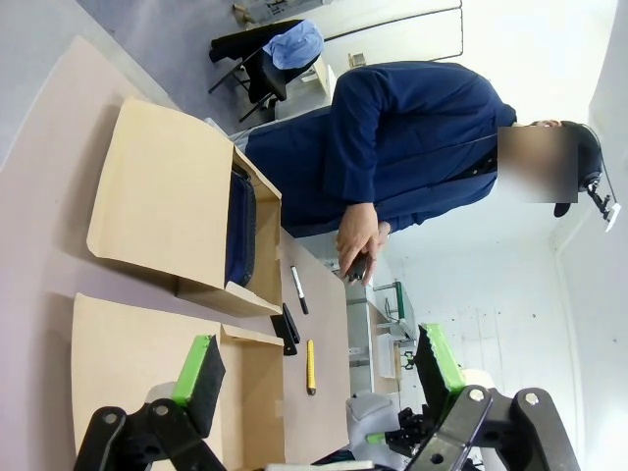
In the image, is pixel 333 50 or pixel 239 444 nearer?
pixel 239 444

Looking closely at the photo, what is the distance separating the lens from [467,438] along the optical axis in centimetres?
7.9

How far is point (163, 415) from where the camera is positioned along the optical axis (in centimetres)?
8.6

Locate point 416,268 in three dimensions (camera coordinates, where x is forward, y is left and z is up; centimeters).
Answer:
(416.9, -124.1, -33.2)

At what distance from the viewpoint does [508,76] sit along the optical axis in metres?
2.41

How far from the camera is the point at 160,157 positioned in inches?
16.51

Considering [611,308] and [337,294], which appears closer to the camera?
[337,294]

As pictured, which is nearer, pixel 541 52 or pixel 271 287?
pixel 271 287

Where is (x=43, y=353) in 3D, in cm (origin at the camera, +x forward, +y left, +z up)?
(27.0, 27.1, -11.3)

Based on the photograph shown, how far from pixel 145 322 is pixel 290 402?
499 mm

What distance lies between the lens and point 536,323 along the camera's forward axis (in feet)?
10.48

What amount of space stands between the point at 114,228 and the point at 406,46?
281.7cm

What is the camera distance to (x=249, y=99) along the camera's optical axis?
2.69 metres

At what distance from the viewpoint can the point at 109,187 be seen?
354 millimetres

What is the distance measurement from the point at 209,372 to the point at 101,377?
25.6 centimetres

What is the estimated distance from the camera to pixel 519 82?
2.43 meters

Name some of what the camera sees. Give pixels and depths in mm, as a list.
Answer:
- black stapler (287, 329): 766 mm
- marker pen (298, 288): 905 mm

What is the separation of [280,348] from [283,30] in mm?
1962
